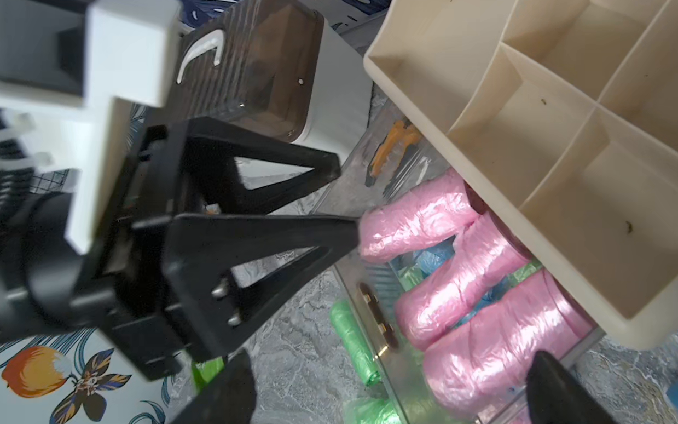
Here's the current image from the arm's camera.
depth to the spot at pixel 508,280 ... 0.223 m
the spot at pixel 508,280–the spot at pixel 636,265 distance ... 0.095 m
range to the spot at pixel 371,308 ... 0.260 m
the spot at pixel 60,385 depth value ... 0.744 m
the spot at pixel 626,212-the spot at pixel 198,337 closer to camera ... the spot at pixel 626,212
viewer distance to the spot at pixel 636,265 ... 0.130 m
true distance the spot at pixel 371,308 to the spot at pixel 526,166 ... 0.140 m
